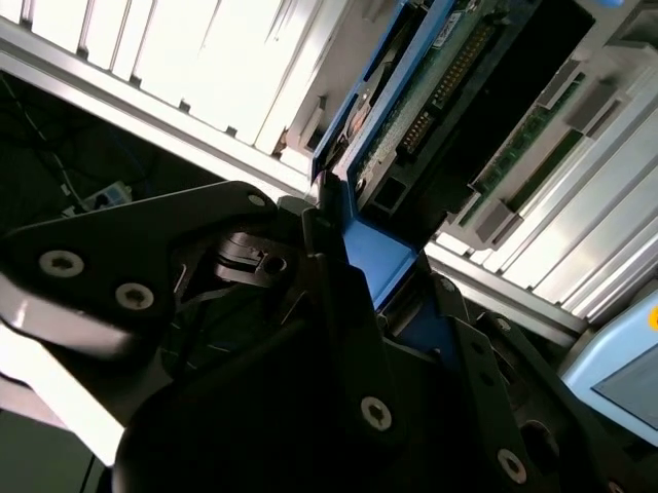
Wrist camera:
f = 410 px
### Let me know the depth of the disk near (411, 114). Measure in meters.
0.125 m.

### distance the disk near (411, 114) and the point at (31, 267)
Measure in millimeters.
105 mm.

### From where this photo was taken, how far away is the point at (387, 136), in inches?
5.5 in.

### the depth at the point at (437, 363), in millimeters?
94 mm.

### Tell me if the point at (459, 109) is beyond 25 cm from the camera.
Nope.

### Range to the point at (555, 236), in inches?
14.8 in.

